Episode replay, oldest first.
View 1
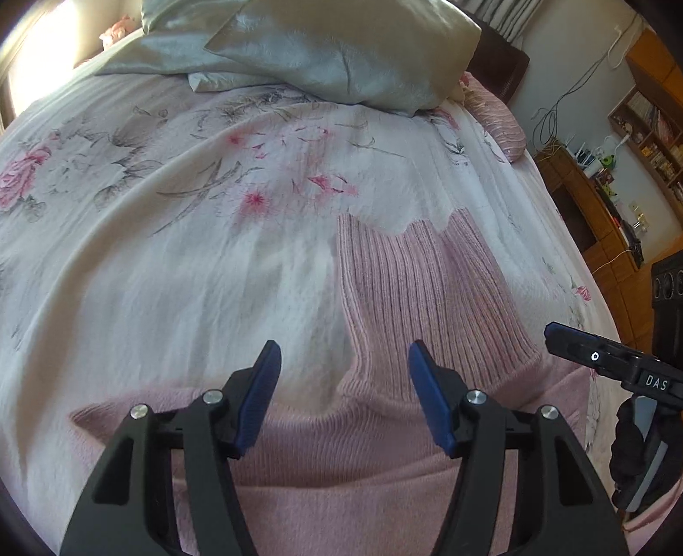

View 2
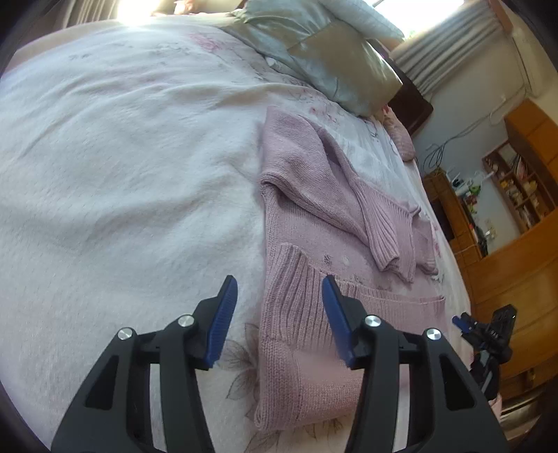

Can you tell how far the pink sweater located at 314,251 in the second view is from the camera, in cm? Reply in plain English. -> The pink sweater located at 314,251 in the second view sits 21 centimeters from the camera.
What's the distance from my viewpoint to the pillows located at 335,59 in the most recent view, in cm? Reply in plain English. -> The pillows located at 335,59 in the most recent view sits 54 centimeters from the camera.
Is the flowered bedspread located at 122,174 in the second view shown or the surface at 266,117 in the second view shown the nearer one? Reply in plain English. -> In the comparison between the flowered bedspread located at 122,174 in the second view shown and the surface at 266,117 in the second view shown, the closer to the camera is the flowered bedspread located at 122,174 in the second view shown.
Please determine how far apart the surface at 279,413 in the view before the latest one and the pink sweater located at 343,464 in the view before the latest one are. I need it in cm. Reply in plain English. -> The distance from the surface at 279,413 in the view before the latest one to the pink sweater located at 343,464 in the view before the latest one is 5 centimeters.
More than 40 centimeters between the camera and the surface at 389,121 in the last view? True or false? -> true
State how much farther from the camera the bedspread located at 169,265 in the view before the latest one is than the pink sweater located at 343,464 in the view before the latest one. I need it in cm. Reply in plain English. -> Along the depth axis, the bedspread located at 169,265 in the view before the latest one lies beyond the pink sweater located at 343,464 in the view before the latest one by 2 centimeters.
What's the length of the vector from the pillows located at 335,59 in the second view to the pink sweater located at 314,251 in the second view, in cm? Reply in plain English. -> Going straight from the pillows located at 335,59 in the second view to the pink sweater located at 314,251 in the second view covers 70 centimeters.
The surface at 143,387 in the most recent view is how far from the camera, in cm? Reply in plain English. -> The surface at 143,387 in the most recent view is at a depth of 5 centimeters.
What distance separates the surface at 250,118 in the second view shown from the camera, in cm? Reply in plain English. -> The camera depth at the surface at 250,118 in the second view shown is 27 centimeters.
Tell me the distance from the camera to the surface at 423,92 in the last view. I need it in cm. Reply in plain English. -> The picture puts the surface at 423,92 in the last view at a depth of 124 centimeters.
